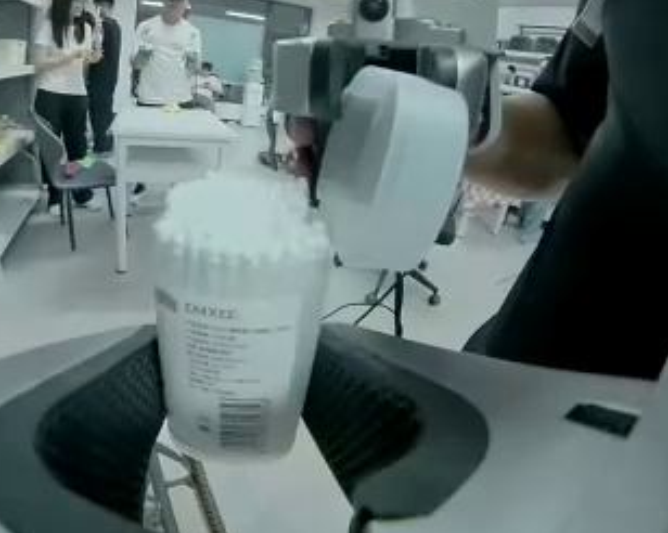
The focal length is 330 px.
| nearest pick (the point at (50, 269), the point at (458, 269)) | the point at (50, 269) |
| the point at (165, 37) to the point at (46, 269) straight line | 1.7 m |
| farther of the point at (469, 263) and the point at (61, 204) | the point at (469, 263) |
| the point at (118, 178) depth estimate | 1.2 m |
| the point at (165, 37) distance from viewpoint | 1.6 m |
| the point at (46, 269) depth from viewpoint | 1.3 m |
